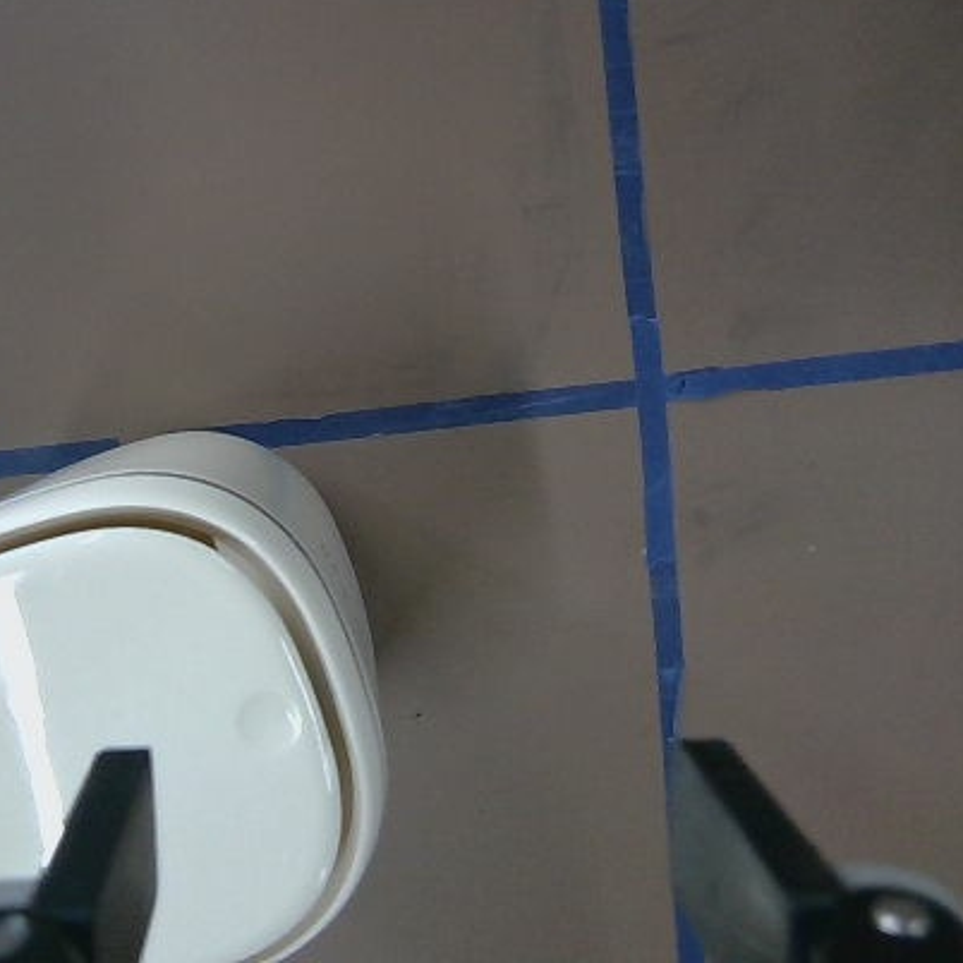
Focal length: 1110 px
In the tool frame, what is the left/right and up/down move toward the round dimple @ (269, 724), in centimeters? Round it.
left 3cm / down 3cm

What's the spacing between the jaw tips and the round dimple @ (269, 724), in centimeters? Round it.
11cm

